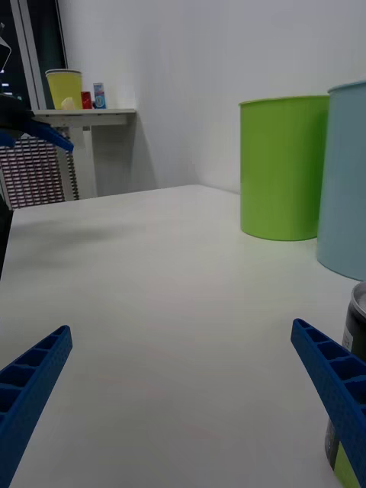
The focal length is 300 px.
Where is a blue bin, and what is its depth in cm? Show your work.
Position in the image: (342, 219)
Edge pixels: (341, 85), (341, 274)
Span in the image = 274 - 85 = 189 px
Physical span ≈ 22.2 cm
Distance = focal length × physical span / span in the image = 300 × 22.2 / 189 = 35.2 cm
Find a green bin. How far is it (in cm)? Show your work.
Position in the image: (282, 153)
Edge pixels: (284, 98), (285, 240)
Span in the image = √((285 - 284)² + (240 - 98)²) = 142 px
Physical span ≈ 22.0 cm
Distance = focal length × physical span / span in the image = 300 × 22.0 / 142 = 46.5 cm
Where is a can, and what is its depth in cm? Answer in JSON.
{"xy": [354, 331], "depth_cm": 13.2}
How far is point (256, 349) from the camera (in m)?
0.261
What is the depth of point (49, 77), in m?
1.644
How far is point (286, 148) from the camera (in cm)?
45.3
